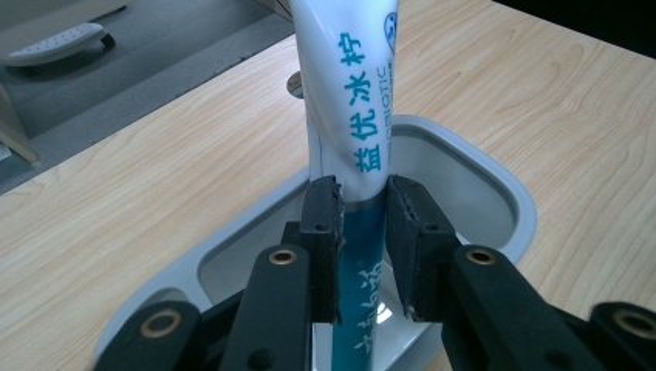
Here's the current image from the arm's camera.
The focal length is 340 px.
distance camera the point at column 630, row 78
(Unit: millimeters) 303
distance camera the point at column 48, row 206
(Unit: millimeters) 279
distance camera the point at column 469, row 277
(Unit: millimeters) 62
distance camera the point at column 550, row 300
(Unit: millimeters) 204
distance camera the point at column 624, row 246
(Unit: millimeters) 218
